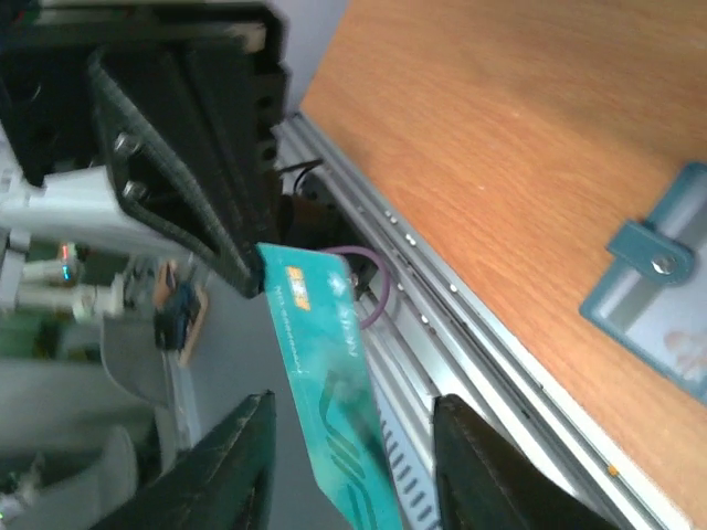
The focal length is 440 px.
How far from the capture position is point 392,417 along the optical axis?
1.228ft

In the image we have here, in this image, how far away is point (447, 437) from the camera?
8.4 cm

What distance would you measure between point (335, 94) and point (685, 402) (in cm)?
48.6

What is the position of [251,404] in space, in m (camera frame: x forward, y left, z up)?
(0.087, 0.020, -0.029)

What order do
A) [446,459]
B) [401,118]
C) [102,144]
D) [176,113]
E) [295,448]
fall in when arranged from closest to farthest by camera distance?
[446,459] < [176,113] < [102,144] < [401,118] < [295,448]

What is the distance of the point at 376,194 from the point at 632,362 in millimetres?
284

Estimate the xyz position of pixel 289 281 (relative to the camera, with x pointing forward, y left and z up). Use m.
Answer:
(0.113, 0.016, -0.005)

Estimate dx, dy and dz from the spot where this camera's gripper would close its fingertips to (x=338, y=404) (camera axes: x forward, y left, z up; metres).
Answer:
(0.016, 0.004, -0.003)

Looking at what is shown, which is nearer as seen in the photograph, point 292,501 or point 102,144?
point 102,144

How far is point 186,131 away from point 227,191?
0.068 feet

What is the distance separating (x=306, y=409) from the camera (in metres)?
0.130

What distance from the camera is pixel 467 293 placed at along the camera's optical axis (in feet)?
1.121

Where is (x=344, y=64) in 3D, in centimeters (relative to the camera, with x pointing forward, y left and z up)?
(55.6, 0.8, 25.4)

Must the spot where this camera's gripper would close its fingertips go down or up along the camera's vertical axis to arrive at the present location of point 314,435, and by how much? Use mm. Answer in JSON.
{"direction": "down", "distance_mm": 18}

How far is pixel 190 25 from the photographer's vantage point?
0.487 ft

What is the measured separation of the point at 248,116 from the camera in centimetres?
13.8

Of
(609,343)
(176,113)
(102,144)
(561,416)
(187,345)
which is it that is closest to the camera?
(176,113)

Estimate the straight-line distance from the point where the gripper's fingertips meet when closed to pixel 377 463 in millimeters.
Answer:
17

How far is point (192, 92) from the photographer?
13.4 cm

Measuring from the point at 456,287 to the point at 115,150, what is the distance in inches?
10.78

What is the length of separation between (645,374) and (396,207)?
9.94 inches

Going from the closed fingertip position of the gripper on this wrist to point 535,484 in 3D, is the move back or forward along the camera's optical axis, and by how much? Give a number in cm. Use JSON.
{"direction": "back", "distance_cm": 3.8}

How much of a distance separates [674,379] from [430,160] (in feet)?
0.830

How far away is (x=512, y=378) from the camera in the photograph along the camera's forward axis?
306 millimetres

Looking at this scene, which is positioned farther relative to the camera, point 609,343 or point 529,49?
point 529,49

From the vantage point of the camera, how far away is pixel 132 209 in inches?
6.09

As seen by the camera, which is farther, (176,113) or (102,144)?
(102,144)
